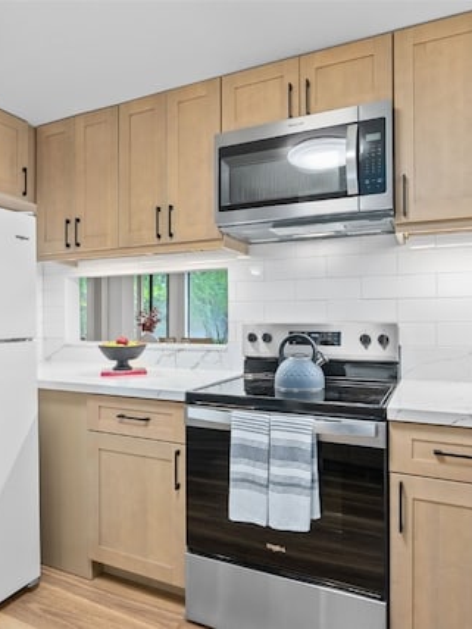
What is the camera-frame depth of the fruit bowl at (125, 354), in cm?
242.4
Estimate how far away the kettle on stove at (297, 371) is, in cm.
177.4
